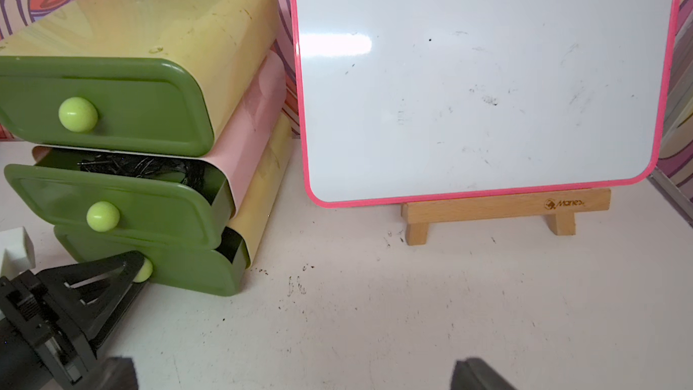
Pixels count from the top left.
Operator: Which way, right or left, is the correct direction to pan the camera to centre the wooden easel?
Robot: right
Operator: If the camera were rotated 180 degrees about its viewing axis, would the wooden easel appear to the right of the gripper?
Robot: no
